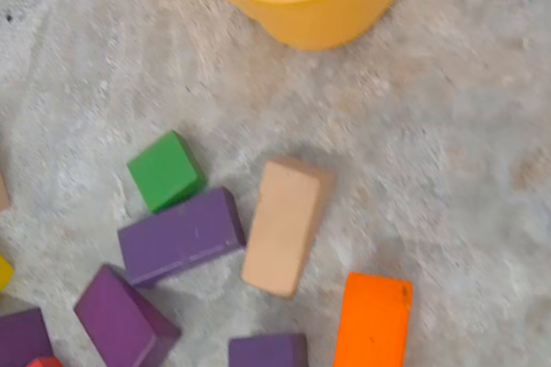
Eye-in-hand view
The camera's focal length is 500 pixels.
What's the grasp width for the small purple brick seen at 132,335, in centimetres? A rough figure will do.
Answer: 3 centimeters
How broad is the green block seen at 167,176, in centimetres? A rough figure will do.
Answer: 3 centimeters
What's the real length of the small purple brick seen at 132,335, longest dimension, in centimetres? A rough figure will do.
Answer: 5 centimeters
